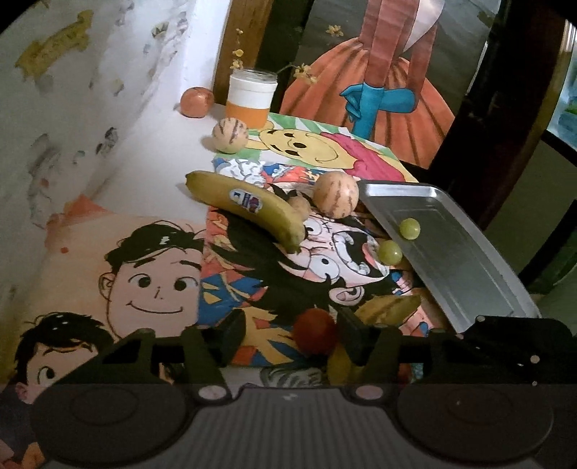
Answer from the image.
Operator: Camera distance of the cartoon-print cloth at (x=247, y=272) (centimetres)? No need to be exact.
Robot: 21
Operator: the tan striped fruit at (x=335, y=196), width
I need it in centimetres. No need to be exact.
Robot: 5
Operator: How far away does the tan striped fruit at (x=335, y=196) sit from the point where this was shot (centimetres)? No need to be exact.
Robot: 27
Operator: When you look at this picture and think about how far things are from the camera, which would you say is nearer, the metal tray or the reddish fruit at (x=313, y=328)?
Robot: reddish fruit
